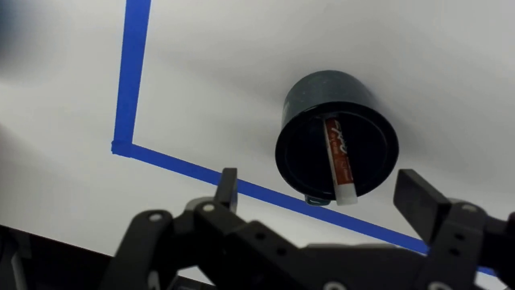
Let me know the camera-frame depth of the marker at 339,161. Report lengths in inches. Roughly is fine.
It's roughly 10 in from the lens.
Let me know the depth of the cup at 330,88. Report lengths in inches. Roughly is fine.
It's roughly 10 in from the lens.
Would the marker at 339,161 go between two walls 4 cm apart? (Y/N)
Y
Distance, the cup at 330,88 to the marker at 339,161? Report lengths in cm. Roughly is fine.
approx 7 cm
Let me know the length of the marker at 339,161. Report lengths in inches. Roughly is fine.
3 in.
